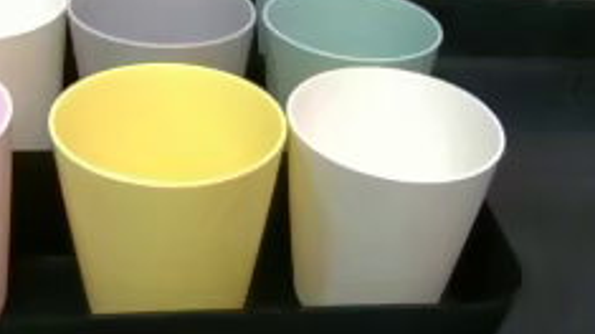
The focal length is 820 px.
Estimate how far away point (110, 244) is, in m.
0.246
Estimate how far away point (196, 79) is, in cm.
28.3
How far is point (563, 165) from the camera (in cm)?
43.4
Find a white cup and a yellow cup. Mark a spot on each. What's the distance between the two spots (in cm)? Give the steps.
White cup: pixel (396, 135), depth ≈ 30.8 cm
Yellow cup: pixel (165, 127), depth ≈ 28.8 cm
Gap in the image plane ≈ 8.2 cm
Depth gap = 30.8 - 28.8 = 2.0 cm
Straight-line distance = sqrt(gap in the image plane^2 + depth gap^2) = sqrt(8.2^2 + 2.0^2) = 8.4 cm
